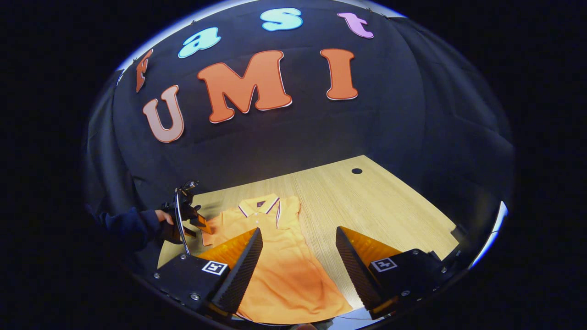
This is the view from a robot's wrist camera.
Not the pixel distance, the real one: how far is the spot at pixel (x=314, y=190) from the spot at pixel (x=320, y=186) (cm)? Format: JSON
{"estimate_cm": 3.9}
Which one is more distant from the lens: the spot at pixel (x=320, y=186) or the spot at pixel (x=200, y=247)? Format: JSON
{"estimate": "spot at pixel (x=320, y=186)"}
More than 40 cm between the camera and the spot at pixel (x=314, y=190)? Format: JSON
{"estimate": true}
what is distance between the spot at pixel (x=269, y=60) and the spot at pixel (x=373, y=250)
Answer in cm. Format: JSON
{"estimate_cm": 66.1}
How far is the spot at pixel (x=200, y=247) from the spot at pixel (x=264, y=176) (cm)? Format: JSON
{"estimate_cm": 49.7}
